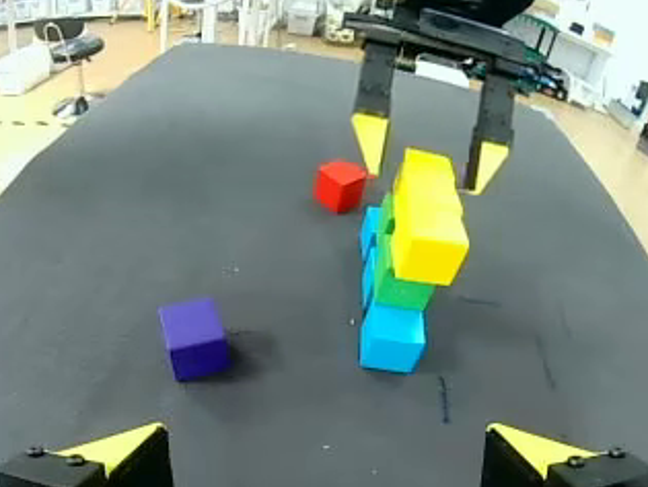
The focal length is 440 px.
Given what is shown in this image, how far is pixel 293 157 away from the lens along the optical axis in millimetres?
418

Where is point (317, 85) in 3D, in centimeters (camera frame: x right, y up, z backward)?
(-1.0, 22.3, -58.5)

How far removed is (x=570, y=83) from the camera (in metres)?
3.746

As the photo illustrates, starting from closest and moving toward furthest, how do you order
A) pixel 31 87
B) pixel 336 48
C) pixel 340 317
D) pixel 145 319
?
pixel 145 319 → pixel 340 317 → pixel 31 87 → pixel 336 48

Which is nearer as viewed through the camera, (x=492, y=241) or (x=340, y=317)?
(x=340, y=317)

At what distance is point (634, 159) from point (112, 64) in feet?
13.872

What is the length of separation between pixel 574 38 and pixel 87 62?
433.2 centimetres

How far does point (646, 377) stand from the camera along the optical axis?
10.42 inches

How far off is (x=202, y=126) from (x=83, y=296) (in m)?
0.253

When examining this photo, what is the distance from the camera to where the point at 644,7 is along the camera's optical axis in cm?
318.6

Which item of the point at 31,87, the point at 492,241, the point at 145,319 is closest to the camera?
the point at 145,319

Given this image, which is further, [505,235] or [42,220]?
[505,235]

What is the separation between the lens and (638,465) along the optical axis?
0.186 feet

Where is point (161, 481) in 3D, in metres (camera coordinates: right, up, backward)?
(-0.041, -0.058, -0.090)

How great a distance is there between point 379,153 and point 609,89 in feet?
16.445

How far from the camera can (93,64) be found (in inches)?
106.11

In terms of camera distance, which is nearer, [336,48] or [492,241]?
[492,241]

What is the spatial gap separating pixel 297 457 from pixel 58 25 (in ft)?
7.371

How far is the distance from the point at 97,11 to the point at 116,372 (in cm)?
479.3

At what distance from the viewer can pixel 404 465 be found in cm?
20.0

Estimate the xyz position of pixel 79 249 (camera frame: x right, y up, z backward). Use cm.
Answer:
(-17.8, -0.1, -28.1)

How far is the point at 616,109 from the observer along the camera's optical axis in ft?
12.437

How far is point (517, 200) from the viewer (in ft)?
1.419
